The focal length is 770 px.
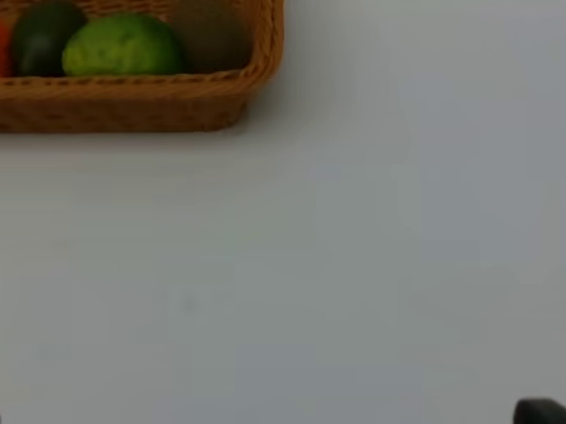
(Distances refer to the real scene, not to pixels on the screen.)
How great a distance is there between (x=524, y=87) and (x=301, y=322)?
10.92 inches

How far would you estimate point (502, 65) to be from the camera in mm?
629

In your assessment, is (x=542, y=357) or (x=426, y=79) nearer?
(x=542, y=357)

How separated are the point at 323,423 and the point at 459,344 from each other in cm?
9.5

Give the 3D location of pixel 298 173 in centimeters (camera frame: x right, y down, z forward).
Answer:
(1.1, -2.7, 54.9)

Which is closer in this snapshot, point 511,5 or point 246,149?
point 246,149

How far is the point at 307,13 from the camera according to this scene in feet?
2.229

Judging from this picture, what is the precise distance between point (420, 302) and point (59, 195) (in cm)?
25.5

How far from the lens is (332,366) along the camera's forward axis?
0.444 metres

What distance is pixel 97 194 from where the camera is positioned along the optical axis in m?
0.536

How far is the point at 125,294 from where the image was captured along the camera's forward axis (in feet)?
1.570

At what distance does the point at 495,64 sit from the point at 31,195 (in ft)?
1.211

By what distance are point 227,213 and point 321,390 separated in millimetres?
147

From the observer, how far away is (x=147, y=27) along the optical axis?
55.2 centimetres

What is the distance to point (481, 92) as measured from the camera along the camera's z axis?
1.994 ft

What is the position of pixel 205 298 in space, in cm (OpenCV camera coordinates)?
(-4.8, 5.4, 47.6)

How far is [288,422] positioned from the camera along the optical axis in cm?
42.1

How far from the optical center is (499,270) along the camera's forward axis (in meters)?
0.492

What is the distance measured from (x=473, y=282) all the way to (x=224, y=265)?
154 mm

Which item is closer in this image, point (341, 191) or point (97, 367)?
point (97, 367)

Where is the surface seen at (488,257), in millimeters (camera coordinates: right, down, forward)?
(129, 29, 498)

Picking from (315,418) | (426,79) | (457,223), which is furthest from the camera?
(426,79)

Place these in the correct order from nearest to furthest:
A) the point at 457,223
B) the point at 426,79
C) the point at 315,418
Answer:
1. the point at 315,418
2. the point at 457,223
3. the point at 426,79
